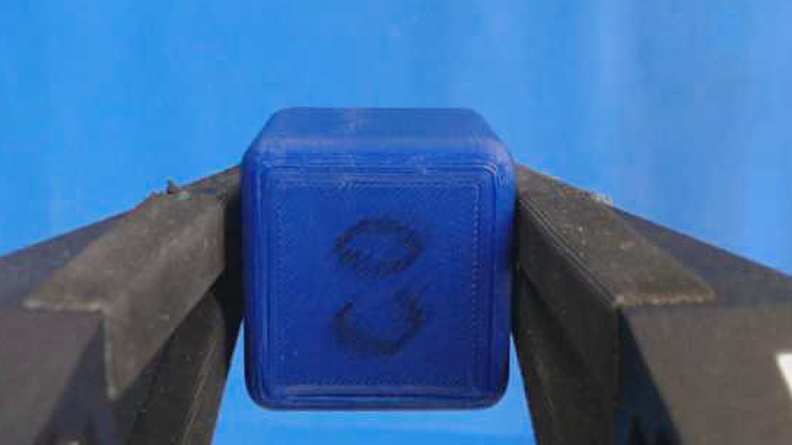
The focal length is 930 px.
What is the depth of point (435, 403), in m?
0.136
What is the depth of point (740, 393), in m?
0.087
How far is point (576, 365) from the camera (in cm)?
13.4
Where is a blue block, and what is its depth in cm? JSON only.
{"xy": [377, 210], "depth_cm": 13.2}
